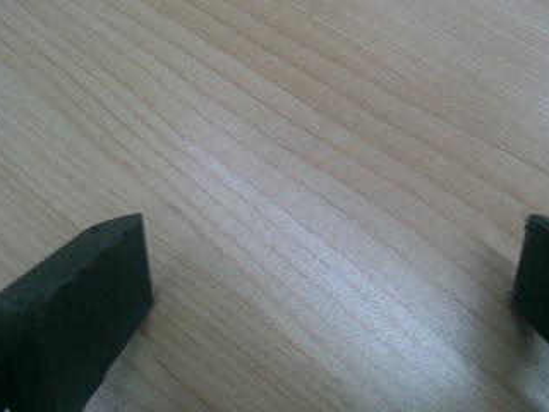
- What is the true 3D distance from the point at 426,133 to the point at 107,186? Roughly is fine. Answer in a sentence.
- The direct distance between the point at 426,133 and the point at 107,186 works out to 4 in.
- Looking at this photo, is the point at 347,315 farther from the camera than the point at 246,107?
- No
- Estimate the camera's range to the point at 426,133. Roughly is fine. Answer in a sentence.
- Looking through the camera, the point at 426,133 is about 5 in away.
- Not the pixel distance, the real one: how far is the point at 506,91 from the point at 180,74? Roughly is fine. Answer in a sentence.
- The point at 506,91 and the point at 180,74 sit about 4 in from each other.
